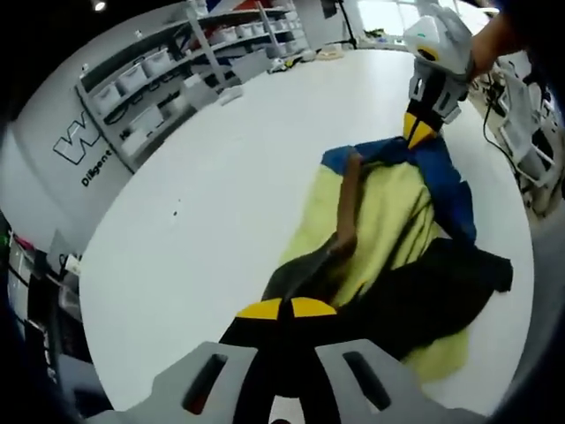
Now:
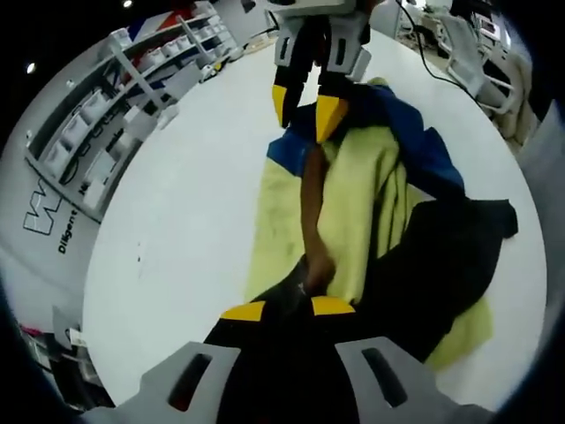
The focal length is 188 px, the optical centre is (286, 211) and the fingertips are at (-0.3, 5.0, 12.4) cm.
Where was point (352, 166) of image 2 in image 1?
[398, 191]
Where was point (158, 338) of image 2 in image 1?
[165, 296]
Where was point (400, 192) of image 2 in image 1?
[426, 224]
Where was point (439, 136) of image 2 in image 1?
[469, 190]
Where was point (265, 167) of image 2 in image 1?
[317, 173]
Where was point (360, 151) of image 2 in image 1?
[406, 182]
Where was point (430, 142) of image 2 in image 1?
[460, 193]
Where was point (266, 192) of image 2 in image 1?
[312, 194]
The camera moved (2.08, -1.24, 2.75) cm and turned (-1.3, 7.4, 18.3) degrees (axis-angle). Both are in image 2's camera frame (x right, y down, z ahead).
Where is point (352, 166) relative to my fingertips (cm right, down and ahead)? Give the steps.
Same point in image 1: (398, 191)
Lens distortion: too large to triangulate
Depth ≈ 13.1 cm
Right of the camera ≈ 5.0 cm
Down from the camera ≈ -3.3 cm
Offset = (right, down, depth) - fingertips = (5.0, -3.3, 13.1) - (-0.3, 5.0, 12.4) = (5.3, -8.3, 0.7) cm
Between the fingers? no
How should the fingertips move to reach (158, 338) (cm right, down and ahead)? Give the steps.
Same point in image 1: (165, 296)
Lens distortion: too large to triangulate
Depth ≈ 16.1 cm
Right of the camera ≈ -16.8 cm
Down from the camera ≈ 16.8 cm
Offset = (right, down, depth) - fingertips = (-16.8, 16.8, 16.1) - (-0.3, 5.0, 12.4) = (-16.5, 11.8, 3.7) cm
Between the fingers? no
